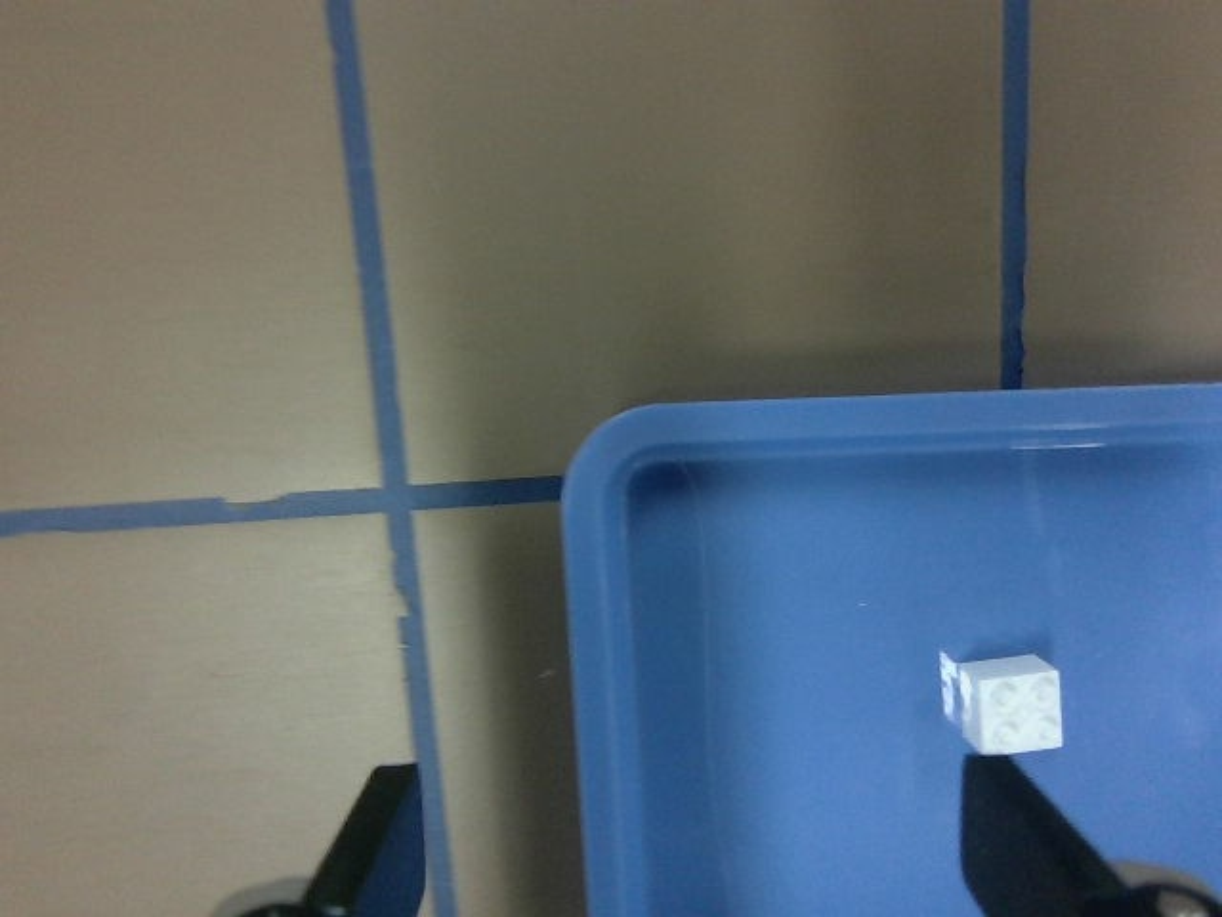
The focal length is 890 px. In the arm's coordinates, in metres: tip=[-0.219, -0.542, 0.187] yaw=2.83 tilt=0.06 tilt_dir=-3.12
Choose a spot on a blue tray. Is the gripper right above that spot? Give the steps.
Blue tray: at (778, 562)
Going straight down, the gripper lands at: (625, 573)
Error right in the image ≈ 0.061 m
Error up in the image ≈ -0.001 m
Image right, in the arm's axes = (cos(yaw), sin(yaw)) = (cos(2.83), sin(2.83)) = (-0.952, 0.307)
Image up, in the arm's axes = (-sin(yaw), cos(yaw)) = (-0.307, -0.952)
Move = error right · image right + error up · image up = 0.061 · (-0.952, 0.307) + (-0.001) · (-0.307, -0.952) = (-0.058, 0.020) m
Goal = tip + move = (-0.219, -0.542) + (-0.058, 0.020) = (-0.277, -0.522) m
Length of the move = √((-0.058)² + 0.020²) = 0.061 m
Lined up (within 0.02 m)? 0.061 ≥ 0.02, so no
